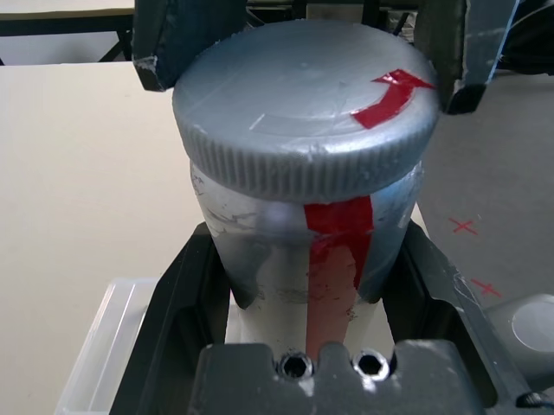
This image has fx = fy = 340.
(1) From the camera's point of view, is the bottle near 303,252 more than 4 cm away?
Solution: Yep
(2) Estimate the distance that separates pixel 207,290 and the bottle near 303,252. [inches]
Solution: 1.3 in
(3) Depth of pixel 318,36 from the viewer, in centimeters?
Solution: 8.5 cm
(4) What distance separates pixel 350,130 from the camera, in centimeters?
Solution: 6.3 cm
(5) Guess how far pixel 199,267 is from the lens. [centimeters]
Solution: 9.8 cm
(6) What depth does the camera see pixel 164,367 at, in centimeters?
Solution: 7.6 cm
